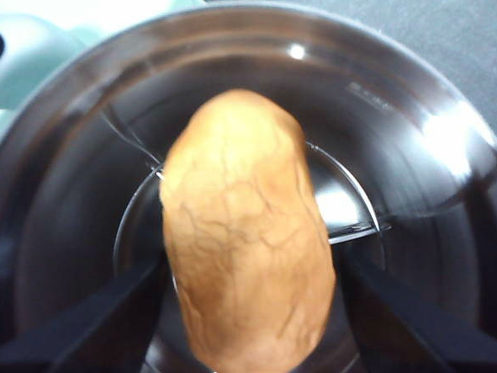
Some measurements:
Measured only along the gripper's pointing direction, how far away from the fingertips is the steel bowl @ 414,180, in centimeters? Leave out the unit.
1.0
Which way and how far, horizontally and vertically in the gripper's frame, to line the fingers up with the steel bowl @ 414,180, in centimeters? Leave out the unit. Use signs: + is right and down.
(5.2, -2.4)
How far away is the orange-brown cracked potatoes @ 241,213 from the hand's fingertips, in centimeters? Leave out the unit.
3.1
